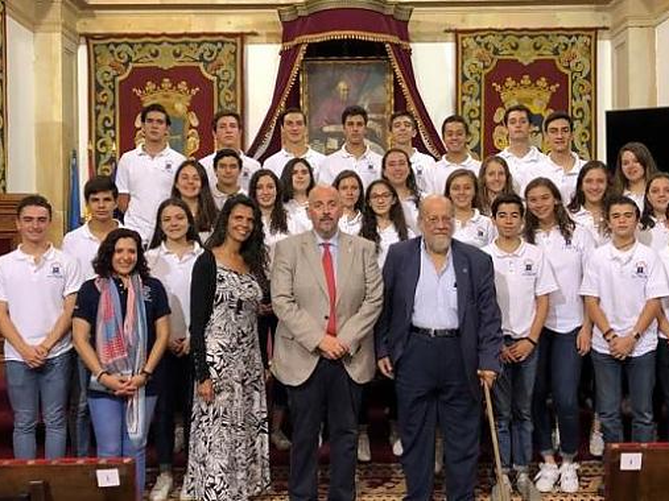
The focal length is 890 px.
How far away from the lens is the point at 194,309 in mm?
3964

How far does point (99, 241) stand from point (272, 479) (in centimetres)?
150

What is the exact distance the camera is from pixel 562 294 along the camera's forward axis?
4373 mm

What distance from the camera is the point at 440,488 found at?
4463mm

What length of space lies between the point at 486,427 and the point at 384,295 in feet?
3.69

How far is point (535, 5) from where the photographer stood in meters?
9.57

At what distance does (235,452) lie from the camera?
412cm

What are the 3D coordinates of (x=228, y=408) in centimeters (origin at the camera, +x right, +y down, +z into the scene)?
(-48, 72, 407)

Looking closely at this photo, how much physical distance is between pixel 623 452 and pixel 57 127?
293 inches

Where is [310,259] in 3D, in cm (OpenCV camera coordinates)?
(-11, 4, 404)

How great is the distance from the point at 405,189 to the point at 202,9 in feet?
17.3

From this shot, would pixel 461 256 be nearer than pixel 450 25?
Yes

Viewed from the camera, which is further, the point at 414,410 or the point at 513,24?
the point at 513,24

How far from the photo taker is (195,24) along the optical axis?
380 inches

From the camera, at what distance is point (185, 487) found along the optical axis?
421 centimetres

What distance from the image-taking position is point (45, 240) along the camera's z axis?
407cm

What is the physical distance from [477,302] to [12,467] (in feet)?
6.71

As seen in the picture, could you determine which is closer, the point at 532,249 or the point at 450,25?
the point at 532,249

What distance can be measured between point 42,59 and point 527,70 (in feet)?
16.5

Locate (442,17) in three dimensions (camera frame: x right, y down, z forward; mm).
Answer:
(1171, -2520, 9643)

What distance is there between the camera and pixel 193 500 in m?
4.13
